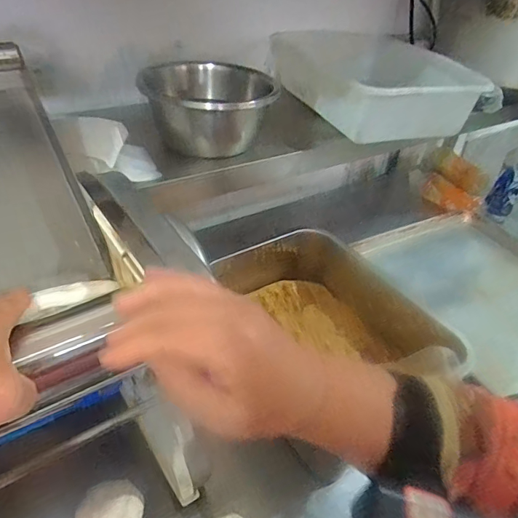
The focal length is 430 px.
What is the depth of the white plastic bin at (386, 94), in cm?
77.7
